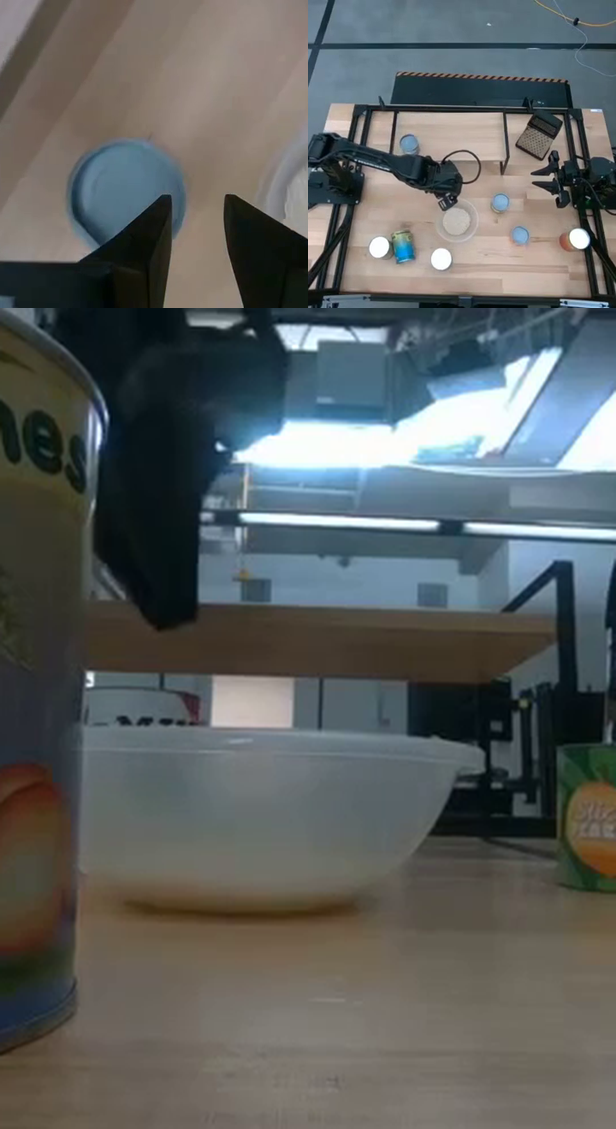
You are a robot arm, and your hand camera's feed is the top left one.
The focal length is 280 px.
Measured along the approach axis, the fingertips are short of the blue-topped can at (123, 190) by 35 millimetres.
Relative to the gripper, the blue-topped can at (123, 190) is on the left.
